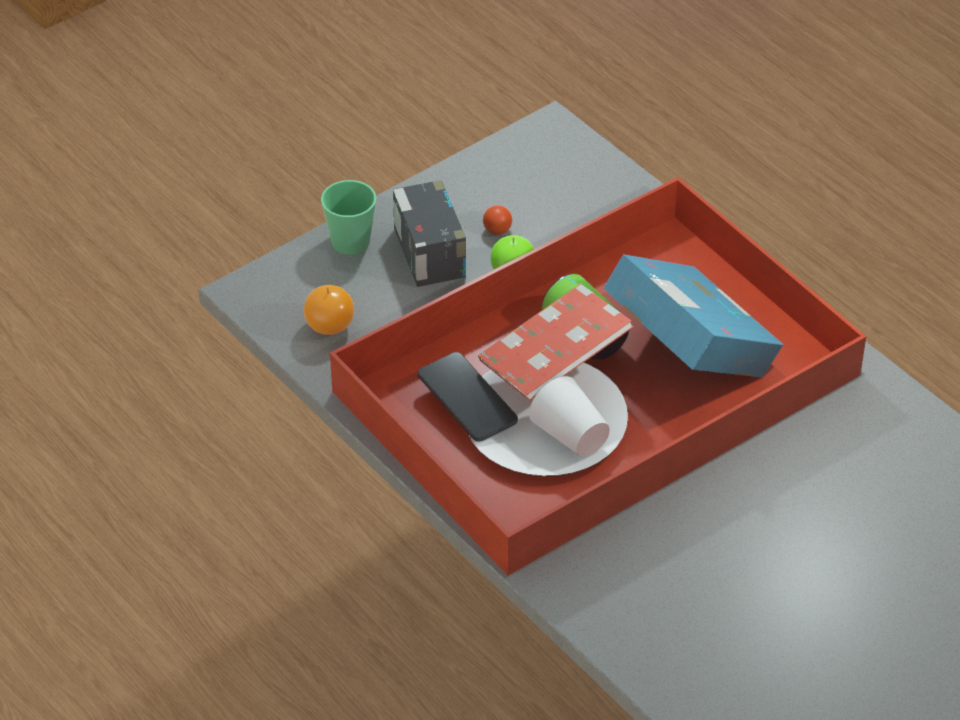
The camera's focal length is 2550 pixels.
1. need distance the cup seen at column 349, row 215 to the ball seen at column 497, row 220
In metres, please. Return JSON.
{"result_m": 0.2}
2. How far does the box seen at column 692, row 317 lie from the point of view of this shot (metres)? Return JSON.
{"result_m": 3.4}
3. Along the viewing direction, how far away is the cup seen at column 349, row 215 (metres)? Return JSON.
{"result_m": 3.7}
